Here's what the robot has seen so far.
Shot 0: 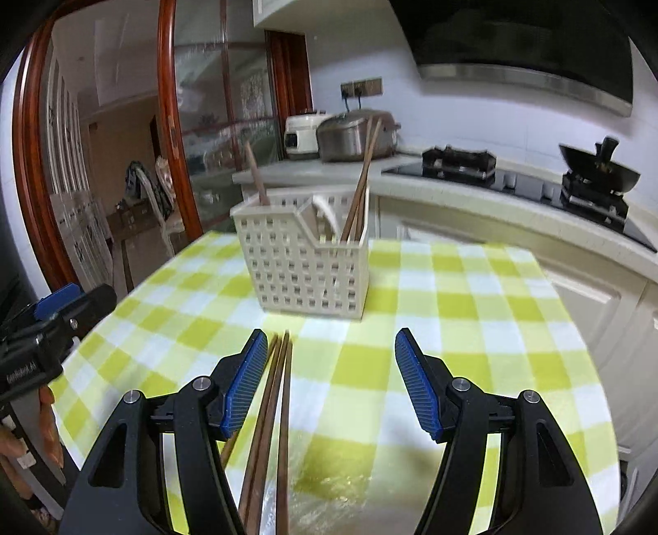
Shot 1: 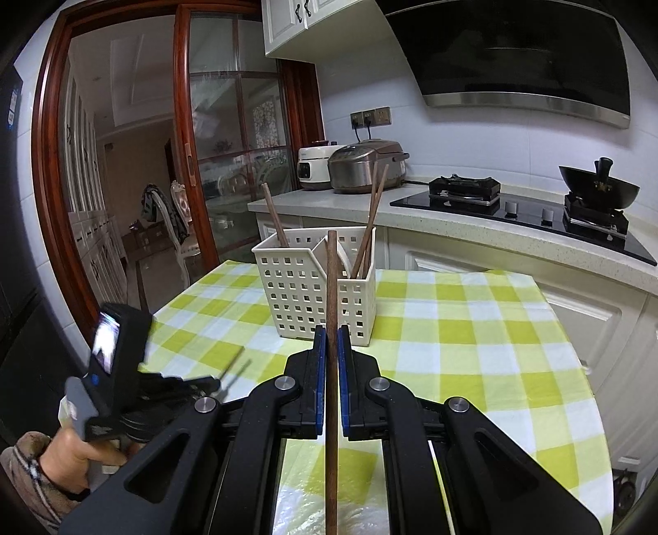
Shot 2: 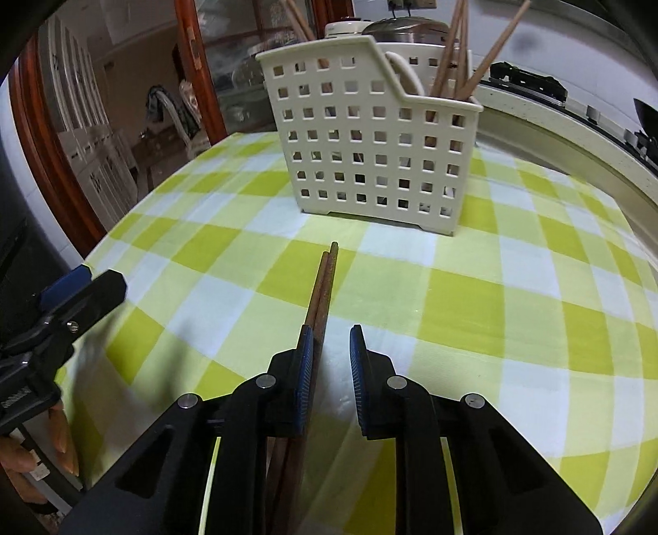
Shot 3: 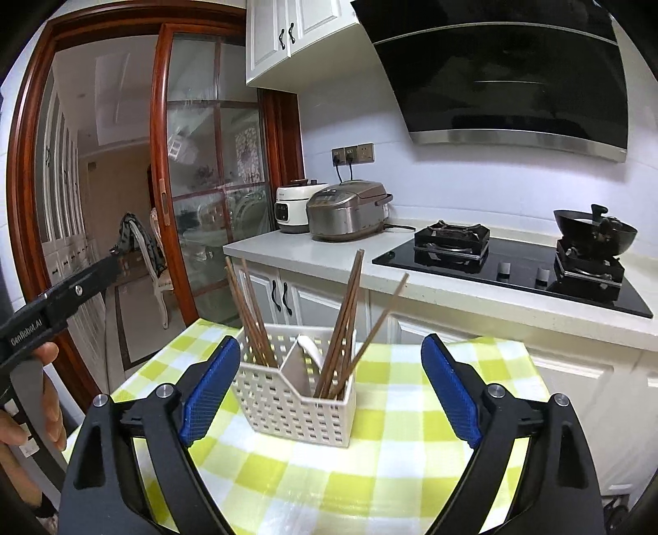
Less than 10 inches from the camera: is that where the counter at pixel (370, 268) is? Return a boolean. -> false
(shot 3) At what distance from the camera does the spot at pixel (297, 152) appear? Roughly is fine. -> approx. 55 inches
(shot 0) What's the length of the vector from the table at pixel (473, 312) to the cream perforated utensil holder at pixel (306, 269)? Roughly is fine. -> approx. 9 inches
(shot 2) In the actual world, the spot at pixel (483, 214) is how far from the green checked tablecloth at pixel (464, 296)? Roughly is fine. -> approx. 4 inches
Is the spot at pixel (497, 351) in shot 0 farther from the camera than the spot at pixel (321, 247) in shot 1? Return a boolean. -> false
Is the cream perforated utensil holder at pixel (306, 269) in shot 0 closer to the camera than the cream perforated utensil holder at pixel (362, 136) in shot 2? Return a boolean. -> false
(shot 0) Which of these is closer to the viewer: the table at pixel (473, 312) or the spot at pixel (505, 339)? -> the spot at pixel (505, 339)
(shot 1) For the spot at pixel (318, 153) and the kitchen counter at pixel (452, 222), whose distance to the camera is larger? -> the spot at pixel (318, 153)
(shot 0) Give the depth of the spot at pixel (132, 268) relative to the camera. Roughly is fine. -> approx. 93 inches
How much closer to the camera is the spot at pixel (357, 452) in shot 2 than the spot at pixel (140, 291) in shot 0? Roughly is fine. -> 13 inches
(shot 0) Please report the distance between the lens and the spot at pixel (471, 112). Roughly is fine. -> approx. 30 inches
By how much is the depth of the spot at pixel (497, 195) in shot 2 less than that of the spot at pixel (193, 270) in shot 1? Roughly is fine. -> 81 inches
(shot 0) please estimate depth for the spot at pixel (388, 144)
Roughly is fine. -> approx. 36 inches
